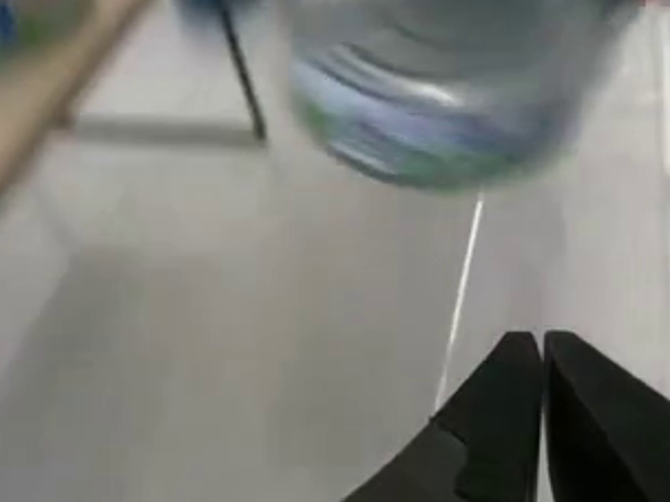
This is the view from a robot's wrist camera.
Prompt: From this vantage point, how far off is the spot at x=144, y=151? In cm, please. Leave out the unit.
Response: 49.6

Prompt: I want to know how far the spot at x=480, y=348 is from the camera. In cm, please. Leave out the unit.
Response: 35.5

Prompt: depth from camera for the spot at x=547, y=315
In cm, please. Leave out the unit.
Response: 36.0

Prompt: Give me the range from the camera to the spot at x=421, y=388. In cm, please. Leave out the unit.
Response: 34.8

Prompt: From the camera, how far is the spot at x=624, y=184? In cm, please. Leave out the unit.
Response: 40.5

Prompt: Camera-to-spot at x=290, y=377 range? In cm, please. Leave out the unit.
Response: 36.7

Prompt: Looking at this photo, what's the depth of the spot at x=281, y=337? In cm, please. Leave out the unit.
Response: 38.3

